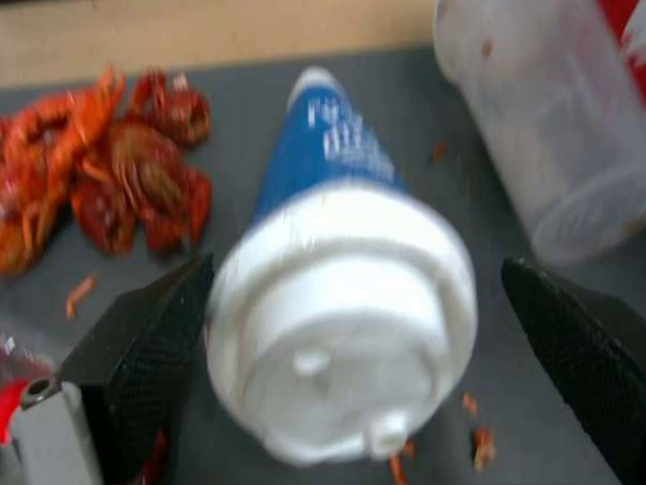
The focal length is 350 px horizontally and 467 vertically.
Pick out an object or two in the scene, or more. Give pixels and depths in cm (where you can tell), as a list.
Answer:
- clear cup (556, 126)
- blue cup (340, 305): 9.6 cm

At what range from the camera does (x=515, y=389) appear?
0.172m

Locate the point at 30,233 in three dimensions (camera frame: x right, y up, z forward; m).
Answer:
(-0.177, 0.004, 0.212)

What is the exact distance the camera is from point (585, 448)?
156mm

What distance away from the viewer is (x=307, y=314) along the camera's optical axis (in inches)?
3.82

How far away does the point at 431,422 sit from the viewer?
167 mm

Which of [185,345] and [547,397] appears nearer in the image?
[185,345]

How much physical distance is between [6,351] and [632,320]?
0.276 metres

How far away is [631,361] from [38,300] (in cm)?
27.7

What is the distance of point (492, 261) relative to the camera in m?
0.216

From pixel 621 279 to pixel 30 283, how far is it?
36.1 cm

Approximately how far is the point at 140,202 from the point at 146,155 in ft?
0.109

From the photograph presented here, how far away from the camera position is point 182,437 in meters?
0.170

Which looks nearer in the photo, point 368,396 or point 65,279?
point 368,396

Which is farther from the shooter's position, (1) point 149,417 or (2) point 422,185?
(2) point 422,185

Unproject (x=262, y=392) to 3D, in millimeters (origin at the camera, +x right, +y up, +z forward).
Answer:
(-19, -37, 113)

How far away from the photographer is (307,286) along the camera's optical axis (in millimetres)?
100

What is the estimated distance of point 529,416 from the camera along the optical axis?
16.5 cm
